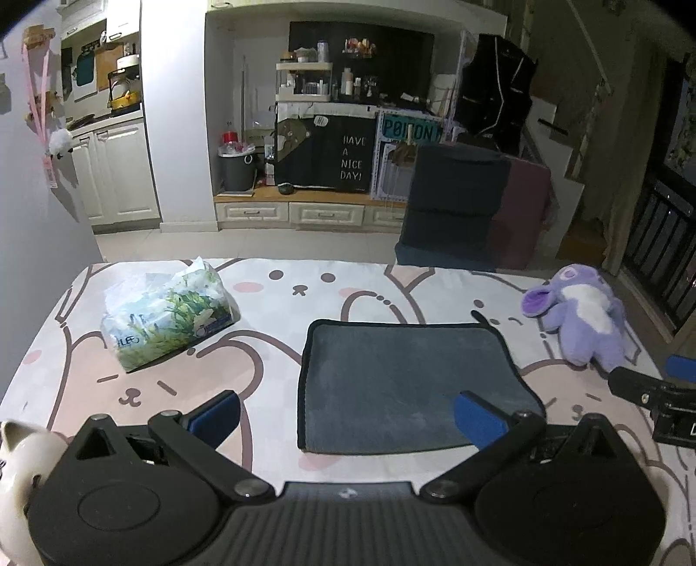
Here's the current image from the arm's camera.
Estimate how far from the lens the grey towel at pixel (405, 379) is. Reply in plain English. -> Approximately 39.0 cm.
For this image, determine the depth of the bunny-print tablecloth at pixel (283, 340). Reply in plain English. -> Approximately 43.7 cm.
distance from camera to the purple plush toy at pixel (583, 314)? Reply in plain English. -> Estimated at 43.9 cm.
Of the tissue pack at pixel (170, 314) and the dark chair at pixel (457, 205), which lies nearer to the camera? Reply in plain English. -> the tissue pack
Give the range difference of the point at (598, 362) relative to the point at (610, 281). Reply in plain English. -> Approximately -168.9 cm.
